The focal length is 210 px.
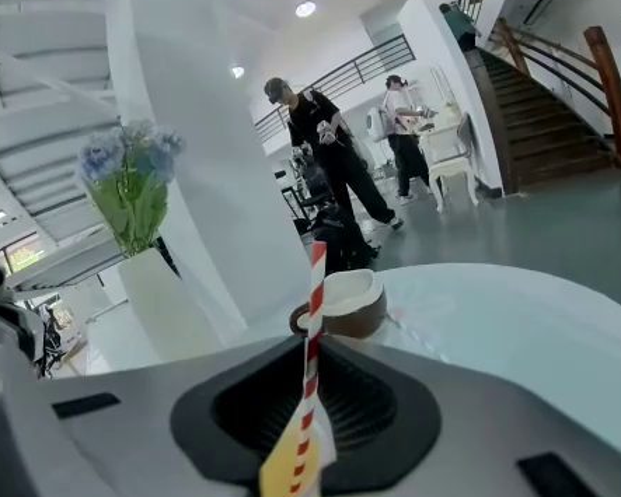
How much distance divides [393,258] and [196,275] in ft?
4.271

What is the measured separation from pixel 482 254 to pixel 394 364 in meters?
1.373

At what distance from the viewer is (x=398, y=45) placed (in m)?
3.403

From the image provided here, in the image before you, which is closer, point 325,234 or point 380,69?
point 325,234

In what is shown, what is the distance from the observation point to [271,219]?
19.35 inches

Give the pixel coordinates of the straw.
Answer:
(313, 301)

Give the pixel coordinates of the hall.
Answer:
(327, 154)

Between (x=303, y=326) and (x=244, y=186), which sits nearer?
(x=303, y=326)

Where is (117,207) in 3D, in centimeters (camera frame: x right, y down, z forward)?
(-18.5, -3.5, 15.7)

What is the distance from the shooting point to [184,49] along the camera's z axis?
31.3cm

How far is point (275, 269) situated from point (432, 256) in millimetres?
1157

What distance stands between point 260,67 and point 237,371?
6626mm

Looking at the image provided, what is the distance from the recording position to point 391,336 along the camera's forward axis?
0.245m

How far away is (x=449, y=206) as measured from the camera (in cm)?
180.5

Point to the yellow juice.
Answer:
[285,482]

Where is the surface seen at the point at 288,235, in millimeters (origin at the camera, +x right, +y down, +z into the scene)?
(-57, -31, 530)

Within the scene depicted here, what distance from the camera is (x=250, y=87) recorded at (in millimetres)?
4719

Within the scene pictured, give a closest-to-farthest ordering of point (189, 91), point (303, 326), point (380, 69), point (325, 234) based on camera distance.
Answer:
1. point (303, 326)
2. point (189, 91)
3. point (325, 234)
4. point (380, 69)

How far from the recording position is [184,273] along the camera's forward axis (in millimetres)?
483

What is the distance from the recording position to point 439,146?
1980mm
